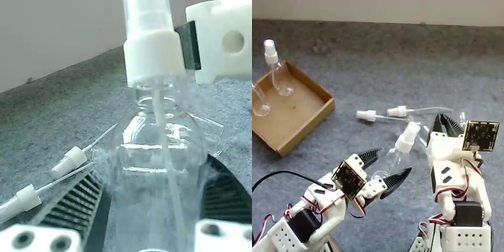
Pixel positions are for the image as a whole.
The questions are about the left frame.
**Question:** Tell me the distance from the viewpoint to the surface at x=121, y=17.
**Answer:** 57.3cm

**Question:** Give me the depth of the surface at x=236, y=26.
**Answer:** 10.3cm

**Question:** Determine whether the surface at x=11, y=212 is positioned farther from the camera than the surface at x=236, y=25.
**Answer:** yes

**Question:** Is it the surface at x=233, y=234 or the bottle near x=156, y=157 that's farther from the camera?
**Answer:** the bottle near x=156, y=157

